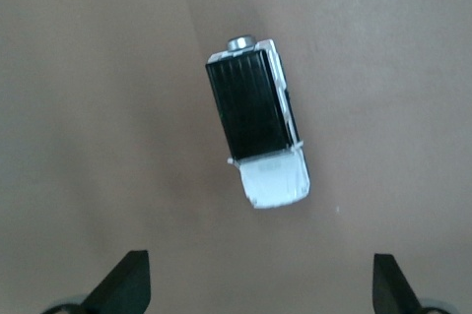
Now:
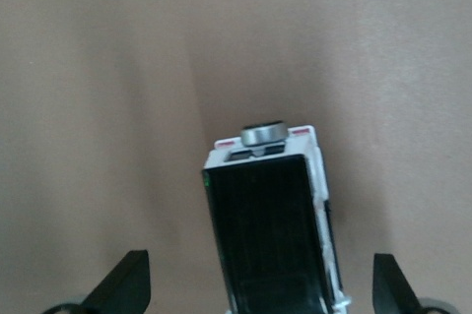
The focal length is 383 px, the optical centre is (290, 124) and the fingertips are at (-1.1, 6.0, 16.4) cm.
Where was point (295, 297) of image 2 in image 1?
[267, 137]
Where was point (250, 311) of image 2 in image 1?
[241, 149]
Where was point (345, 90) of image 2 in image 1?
[293, 17]
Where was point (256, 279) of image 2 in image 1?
[243, 127]
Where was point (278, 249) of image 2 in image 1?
[253, 106]
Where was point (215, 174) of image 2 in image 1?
[213, 67]
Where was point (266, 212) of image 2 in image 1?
[244, 84]
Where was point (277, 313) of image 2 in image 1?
[257, 148]
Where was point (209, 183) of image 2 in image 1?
[210, 72]
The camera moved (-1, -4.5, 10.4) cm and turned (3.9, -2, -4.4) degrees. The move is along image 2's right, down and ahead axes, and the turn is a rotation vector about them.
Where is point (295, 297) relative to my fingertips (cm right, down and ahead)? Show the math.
Match in image 1: (267, 137)
Lens distortion: small
Corrected for the turn = (267, 137) rotated by (-3.9, 2, 4.4) degrees = (278, 162)
Shift in y = 162 - 297 = -135 px
Pixels from centre = 162 - 124 = 38 px
Depth = (focal length * move down - pixels from centre * move ahead) / shift = (383 * (-4.5) - 38 * 10.4) / (-135) = (-1723.5 - 395.2) / (-135) = -2118.7 / (-135) = 15.7 cm
Right of the camera = (x - centre x) * depth / focal length = (295 - 290) * 15.7 / 383 = 0.2 cm
Down from the camera = (y - centre y) * depth / focal length = (297 - 124) * 15.7 / 383 = 7.1 cm
Offset = (right, down, depth) - fingertips = (0.2, 7.1, 15.7) - (-1.1, 6.0, 16.4) = (1.3, 1.1, -0.7) cm
Between the fingers? maybe
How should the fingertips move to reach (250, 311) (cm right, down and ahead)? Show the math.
Match in image 1: (241, 149)
Lens distortion: small
Corrected for the turn = (241, 149) rotated by (-3.9, 2, 4.4) degrees = (251, 172)
Shift in y = 172 - 311 = -139 px
Pixels from centre = 172 - 124 = 48 px
Depth = (focal length * move down - pixels from centre * move ahead) / shift = (383 * (-4.5) - 48 * 10.4) / (-139) = (-1723.5 - 499.2) / (-139) = -2222.7 / (-139) = 16.0 cm
Right of the camera = (x - centre x) * depth / focal length = (250 - 290) * 16.0 / 383 = -1.7 cm
Down from the camera = (y - centre y) * depth / focal length = (311 - 124) * 16.0 / 383 = 7.8 cm
Offset = (right, down, depth) - fingertips = (-1.7, 7.8, 16.0) - (-1.1, 6.0, 16.4) = (-0.6, 1.8, -0.4) cm
Between the fingers? no
